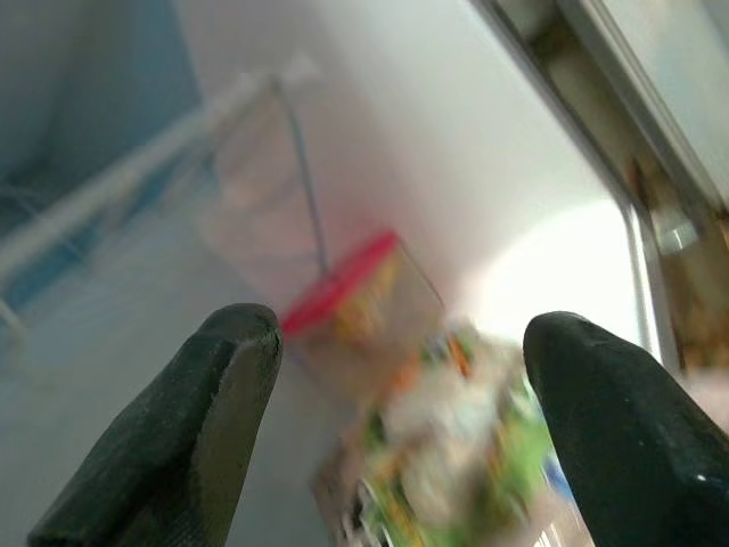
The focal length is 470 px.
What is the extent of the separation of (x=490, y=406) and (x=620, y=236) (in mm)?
120

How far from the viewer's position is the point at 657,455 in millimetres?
60

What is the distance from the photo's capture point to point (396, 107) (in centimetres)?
26.0

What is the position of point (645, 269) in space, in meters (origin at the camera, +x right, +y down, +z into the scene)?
(0.144, -0.003, 0.238)

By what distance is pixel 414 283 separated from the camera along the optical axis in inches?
12.81

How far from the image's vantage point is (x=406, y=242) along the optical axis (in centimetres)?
31.3

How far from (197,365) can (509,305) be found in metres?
0.227

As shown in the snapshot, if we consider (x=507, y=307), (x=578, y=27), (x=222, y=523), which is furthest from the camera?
(x=507, y=307)

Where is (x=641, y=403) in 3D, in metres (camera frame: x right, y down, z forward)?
(0.039, 0.018, 0.065)

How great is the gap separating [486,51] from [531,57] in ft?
0.076

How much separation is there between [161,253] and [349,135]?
0.144m

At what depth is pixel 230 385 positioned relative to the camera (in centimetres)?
7.1

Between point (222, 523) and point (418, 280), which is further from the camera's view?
point (418, 280)

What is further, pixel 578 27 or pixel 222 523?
pixel 578 27

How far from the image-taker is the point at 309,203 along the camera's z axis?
1.039ft

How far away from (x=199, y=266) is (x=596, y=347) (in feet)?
0.911

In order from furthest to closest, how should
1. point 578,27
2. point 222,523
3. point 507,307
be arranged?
point 507,307, point 578,27, point 222,523

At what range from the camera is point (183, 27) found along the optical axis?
10.37 inches

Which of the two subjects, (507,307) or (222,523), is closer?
(222,523)

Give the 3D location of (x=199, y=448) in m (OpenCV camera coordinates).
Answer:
(-0.022, 0.023, 0.061)

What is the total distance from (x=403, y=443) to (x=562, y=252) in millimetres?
138

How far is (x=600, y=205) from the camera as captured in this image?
0.855 ft

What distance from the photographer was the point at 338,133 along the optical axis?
28.0 centimetres
